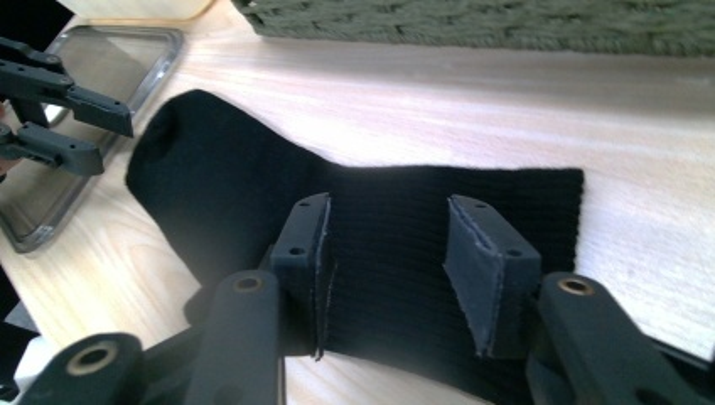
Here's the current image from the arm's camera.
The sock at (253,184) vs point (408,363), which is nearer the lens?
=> Point (408,363)
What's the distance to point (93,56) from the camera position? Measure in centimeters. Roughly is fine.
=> 38 centimeters
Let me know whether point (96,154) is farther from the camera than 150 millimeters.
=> Yes
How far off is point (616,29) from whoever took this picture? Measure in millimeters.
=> 122 millimeters
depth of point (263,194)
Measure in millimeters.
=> 176 millimeters
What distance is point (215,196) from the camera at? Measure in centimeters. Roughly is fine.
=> 19 centimeters
